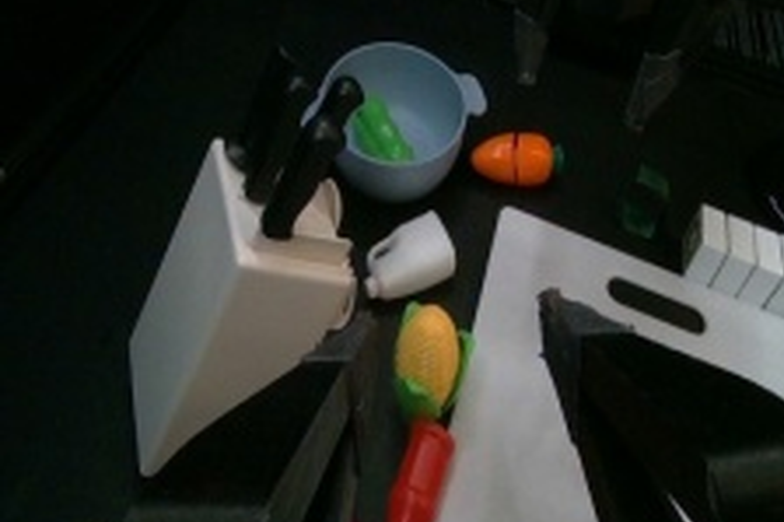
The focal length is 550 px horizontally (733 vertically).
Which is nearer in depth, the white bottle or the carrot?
the white bottle
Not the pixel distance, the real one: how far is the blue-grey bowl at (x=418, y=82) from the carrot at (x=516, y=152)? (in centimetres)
roughly 10.4 cm
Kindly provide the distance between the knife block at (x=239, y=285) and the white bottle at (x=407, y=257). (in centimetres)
roughly 16.3 cm
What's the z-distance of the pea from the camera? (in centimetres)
roughly 45.7 cm
